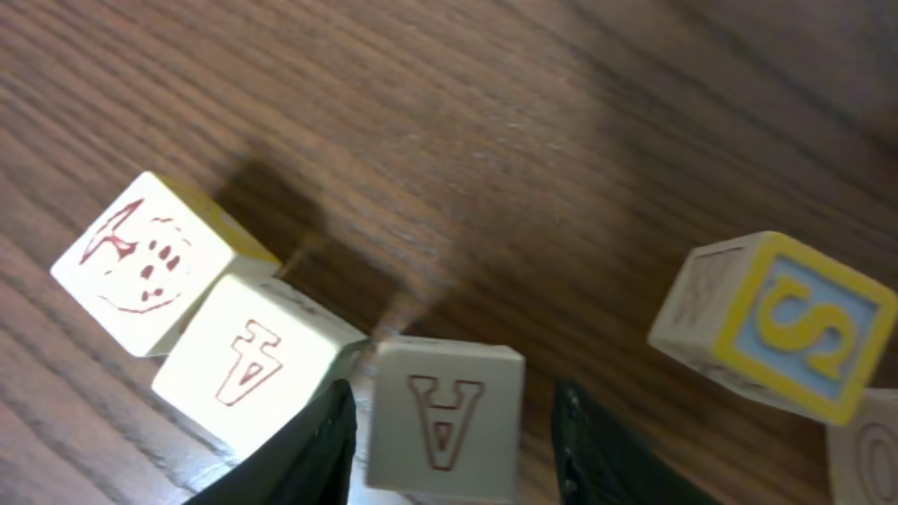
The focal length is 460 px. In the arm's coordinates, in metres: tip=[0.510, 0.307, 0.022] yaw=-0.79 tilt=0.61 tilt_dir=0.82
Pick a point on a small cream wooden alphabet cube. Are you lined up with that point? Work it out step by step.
Small cream wooden alphabet cube: at (446, 383)
Going straight down, the gripper lands at: (443, 417)
Offset right in the image ≈ 0.001 m
Offset up in the image ≈ 0.007 m
Image right, in the arm's axes = (cos(yaw), sin(yaw)) = (cos(-0.79), sin(-0.79)) = (0.704, -0.710)
Image up, in the arm's axes = (-sin(yaw), cos(yaw)) = (0.710, 0.704)
Move = offset right × image right + offset up × image up = 0.001 × (0.704, -0.710) + 0.007 × (0.710, 0.704) = (0.006, 0.004) m
Goal = tip + move = (0.510, 0.307) + (0.006, 0.004) = (0.516, 0.311) m
Distance to move = √(0.006² + 0.004²) = 0.007 m
Lined up (within 0.02 m)? 0.007 < 0.02, so yes
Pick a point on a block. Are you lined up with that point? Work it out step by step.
Block: at (138, 268)
Going straight down, the gripper lands at: (443, 417)
Offset right in the image ≈ -0.065 m
Offset up in the image ≈ 0.031 m
Image right, in the arm's axes = (cos(yaw), sin(yaw)) = (cos(-0.79), sin(-0.79)) = (0.704, -0.710)
Image up, in the arm's axes = (-sin(yaw), cos(yaw)) = (0.710, 0.704)
Move = offset right × image right + offset up × image up = -0.065 × (0.704, -0.710) + 0.031 × (0.710, 0.704) = (-0.024, 0.068) m
Goal = tip + move = (0.510, 0.307) + (-0.024, 0.068) = (0.486, 0.375) m
Distance to move = √((-0.024)² + 0.068²) = 0.072 m
Lined up (within 0.02 m)? 0.072 ≥ 0.02, so no
